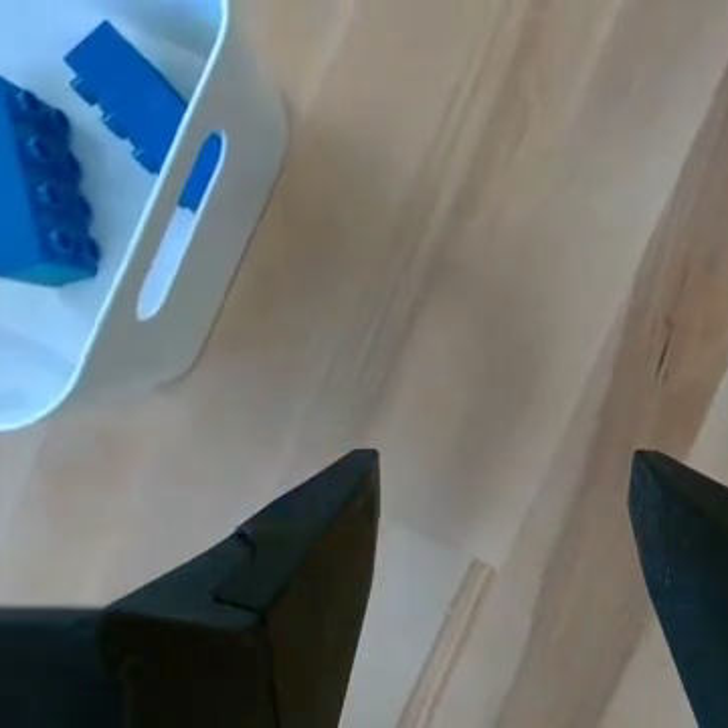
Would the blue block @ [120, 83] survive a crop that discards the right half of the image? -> yes
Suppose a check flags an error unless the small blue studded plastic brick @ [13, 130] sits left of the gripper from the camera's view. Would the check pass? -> yes
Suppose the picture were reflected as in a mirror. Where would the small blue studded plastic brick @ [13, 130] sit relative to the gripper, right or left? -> right
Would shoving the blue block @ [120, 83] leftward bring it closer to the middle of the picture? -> no
